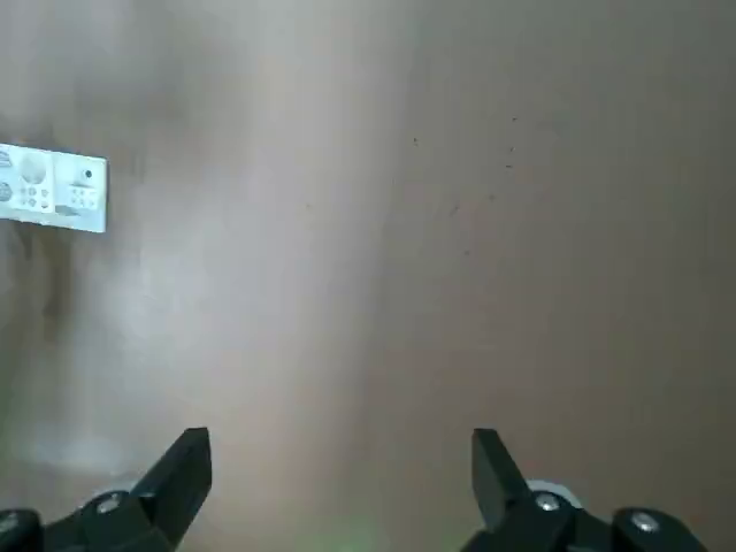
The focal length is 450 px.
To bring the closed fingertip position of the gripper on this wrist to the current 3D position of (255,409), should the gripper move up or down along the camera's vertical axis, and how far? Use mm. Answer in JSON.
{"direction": "down", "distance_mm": 135}

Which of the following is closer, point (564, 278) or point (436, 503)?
point (564, 278)

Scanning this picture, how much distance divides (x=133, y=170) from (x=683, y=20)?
695 millimetres

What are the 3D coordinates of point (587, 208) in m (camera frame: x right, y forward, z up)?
(0.271, 0.553, 0.087)

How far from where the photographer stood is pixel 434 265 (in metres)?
0.581

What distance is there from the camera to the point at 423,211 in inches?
22.42

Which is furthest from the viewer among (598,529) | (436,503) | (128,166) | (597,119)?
(436,503)

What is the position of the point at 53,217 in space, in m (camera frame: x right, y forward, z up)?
(-0.430, 0.601, 0.082)

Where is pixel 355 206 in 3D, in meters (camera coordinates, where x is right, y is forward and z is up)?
(-0.018, 0.575, 0.092)

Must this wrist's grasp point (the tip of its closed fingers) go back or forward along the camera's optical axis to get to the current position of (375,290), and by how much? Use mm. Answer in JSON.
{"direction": "forward", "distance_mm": 438}

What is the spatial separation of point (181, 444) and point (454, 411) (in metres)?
0.535

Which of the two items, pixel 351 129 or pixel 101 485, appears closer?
pixel 351 129

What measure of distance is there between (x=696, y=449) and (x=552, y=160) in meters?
0.437

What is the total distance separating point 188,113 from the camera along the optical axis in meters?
0.570

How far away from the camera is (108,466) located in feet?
2.217

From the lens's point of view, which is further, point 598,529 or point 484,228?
point 484,228

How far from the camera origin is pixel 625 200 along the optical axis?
548mm

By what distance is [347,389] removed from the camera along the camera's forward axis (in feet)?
2.039

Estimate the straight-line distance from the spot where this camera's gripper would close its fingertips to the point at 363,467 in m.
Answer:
0.533

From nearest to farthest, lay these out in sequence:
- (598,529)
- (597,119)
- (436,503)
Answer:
(598,529) < (597,119) < (436,503)

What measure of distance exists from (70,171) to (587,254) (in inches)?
26.90

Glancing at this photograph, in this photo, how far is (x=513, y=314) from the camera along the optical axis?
1.917 ft

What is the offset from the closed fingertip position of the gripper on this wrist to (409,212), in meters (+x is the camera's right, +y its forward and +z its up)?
(0.060, 0.416, 0.139)

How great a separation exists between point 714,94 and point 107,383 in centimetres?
88.2

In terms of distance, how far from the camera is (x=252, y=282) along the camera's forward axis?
60.5 cm

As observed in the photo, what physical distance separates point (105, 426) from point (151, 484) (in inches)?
26.58

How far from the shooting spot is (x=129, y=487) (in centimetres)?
67.8
